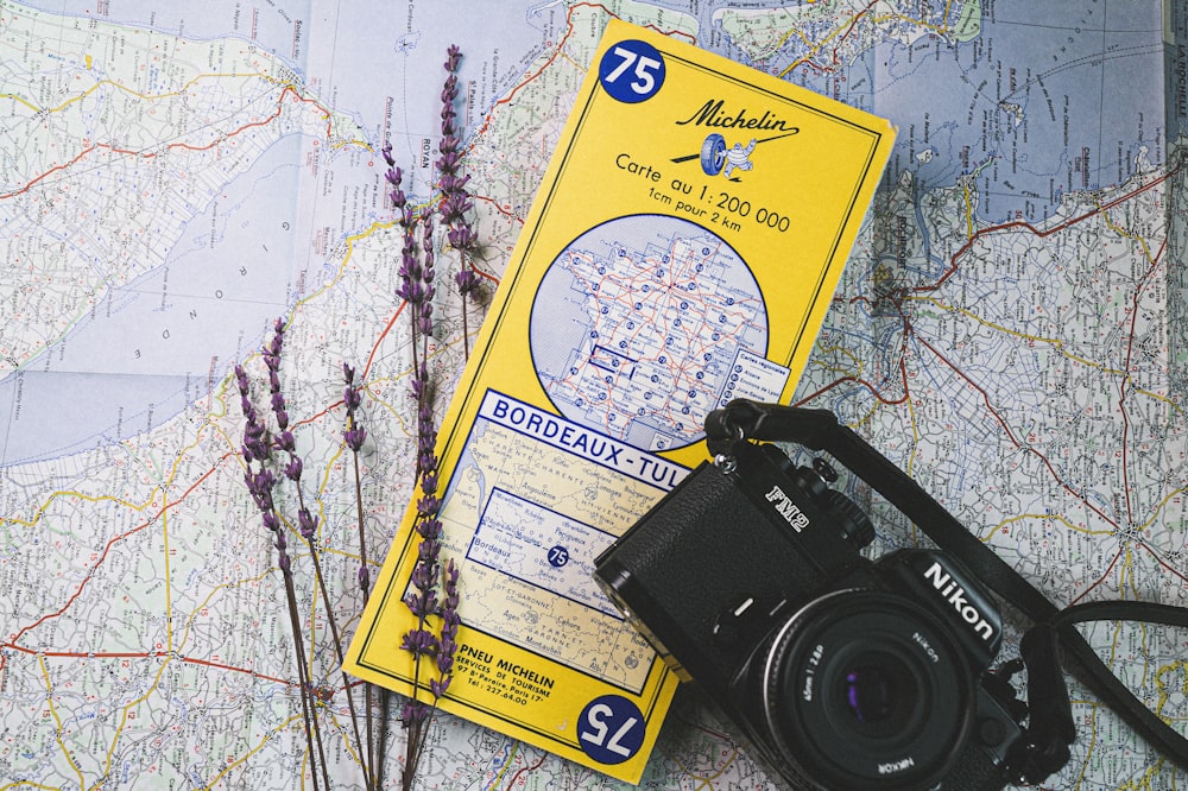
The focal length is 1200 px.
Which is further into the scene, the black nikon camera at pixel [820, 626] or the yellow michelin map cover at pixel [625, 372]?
the yellow michelin map cover

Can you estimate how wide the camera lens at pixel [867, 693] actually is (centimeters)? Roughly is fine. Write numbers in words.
six centimetres

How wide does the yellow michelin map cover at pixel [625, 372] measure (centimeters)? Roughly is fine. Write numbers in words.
eleven centimetres

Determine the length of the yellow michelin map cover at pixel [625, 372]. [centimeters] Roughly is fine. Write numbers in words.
twenty-six centimetres

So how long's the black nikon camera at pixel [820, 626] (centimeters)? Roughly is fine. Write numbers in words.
fourteen centimetres

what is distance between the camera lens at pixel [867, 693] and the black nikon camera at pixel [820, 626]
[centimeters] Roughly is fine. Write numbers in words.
three centimetres

